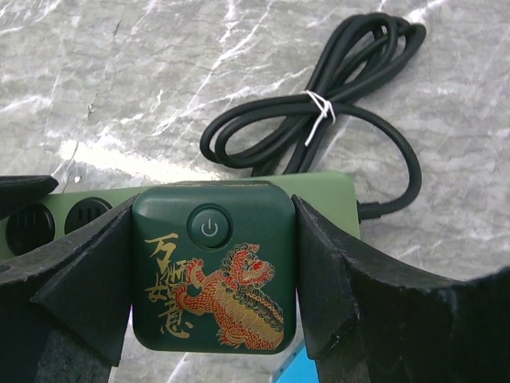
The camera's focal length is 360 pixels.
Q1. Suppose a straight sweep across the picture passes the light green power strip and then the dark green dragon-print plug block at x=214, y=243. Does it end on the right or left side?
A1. left

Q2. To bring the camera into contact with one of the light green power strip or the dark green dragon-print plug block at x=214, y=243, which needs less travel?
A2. the dark green dragon-print plug block

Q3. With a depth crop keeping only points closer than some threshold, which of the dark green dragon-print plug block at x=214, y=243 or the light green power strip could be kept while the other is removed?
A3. the dark green dragon-print plug block

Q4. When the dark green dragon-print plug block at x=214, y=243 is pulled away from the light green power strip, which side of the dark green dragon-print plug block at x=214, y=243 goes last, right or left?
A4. right

